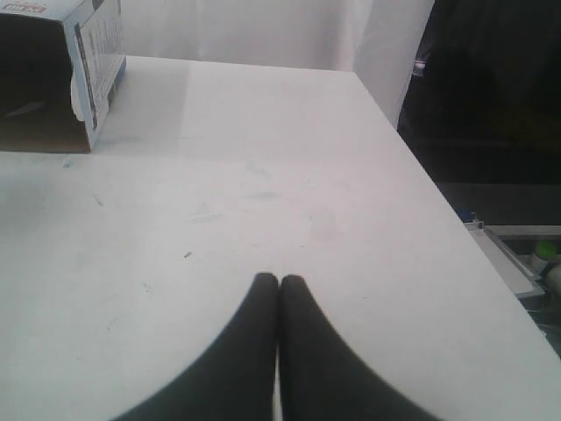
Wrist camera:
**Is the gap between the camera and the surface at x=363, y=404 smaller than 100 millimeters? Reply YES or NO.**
YES

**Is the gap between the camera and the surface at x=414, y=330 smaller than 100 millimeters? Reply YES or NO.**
NO

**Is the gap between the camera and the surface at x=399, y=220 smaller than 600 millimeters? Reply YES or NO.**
YES

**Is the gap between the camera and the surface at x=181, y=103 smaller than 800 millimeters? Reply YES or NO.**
YES

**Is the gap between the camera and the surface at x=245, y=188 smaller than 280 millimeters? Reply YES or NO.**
NO

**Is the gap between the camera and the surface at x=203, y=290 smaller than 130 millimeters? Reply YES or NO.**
NO

